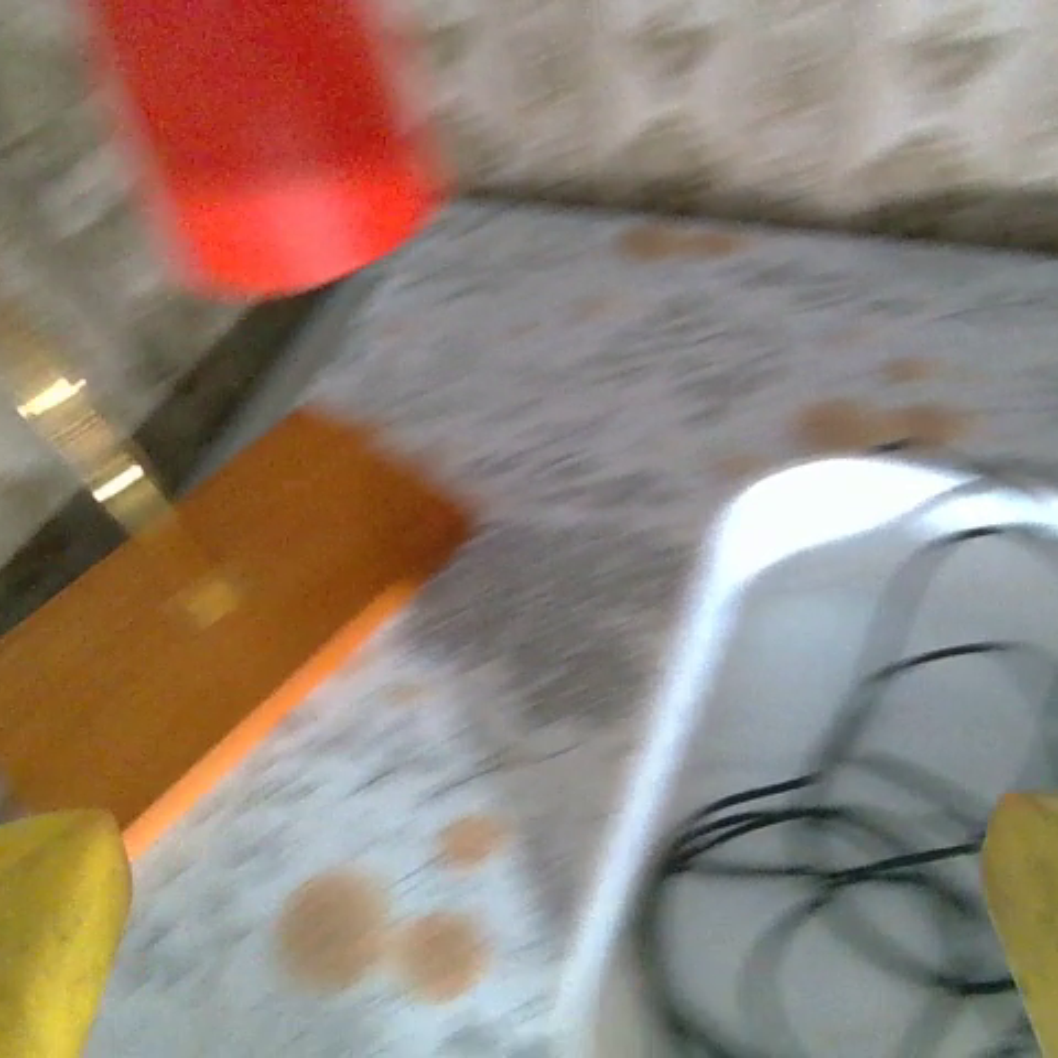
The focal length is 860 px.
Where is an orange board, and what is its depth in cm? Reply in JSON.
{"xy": [188, 640], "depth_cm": 35.6}
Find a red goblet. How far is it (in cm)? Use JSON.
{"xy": [265, 133], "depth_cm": 21.0}
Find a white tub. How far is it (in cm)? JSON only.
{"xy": [706, 640], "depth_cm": 34.1}
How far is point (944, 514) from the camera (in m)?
0.322
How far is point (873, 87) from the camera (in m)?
0.445
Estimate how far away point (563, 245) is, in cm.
52.4
